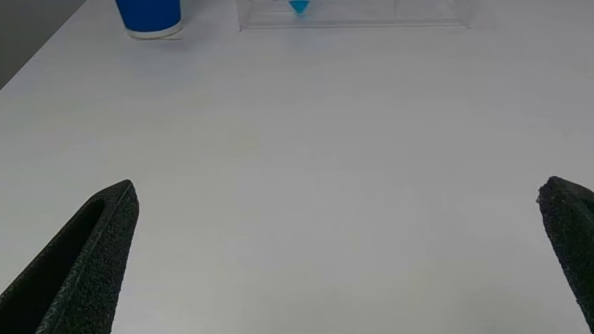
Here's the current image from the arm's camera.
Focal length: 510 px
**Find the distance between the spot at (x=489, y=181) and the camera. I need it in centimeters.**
Around 32.9 centimeters.

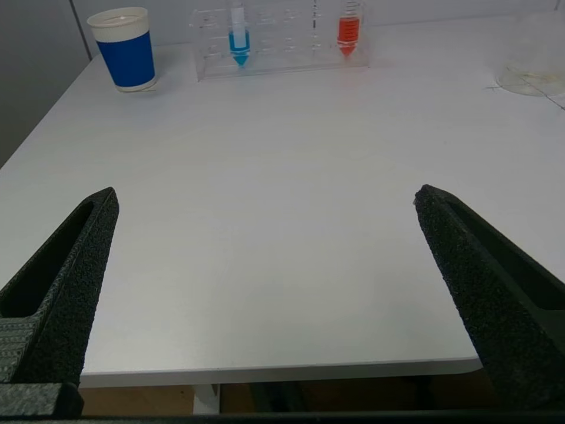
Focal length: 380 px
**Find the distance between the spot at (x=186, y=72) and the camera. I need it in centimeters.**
Around 55.0 centimeters.

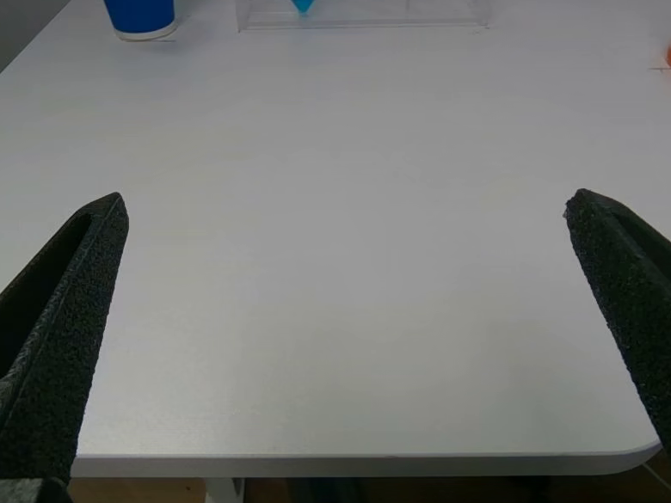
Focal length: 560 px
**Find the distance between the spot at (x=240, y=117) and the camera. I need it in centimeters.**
Around 40.3 centimeters.

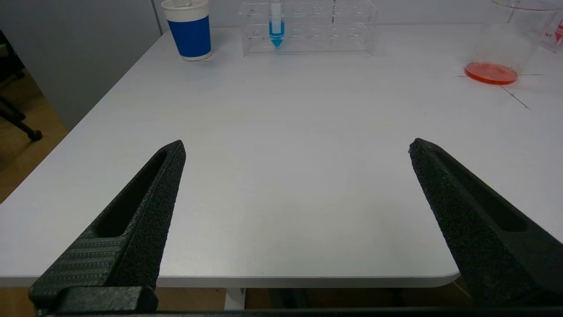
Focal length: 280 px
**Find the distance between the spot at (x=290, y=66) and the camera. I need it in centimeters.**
Around 48.4 centimeters.

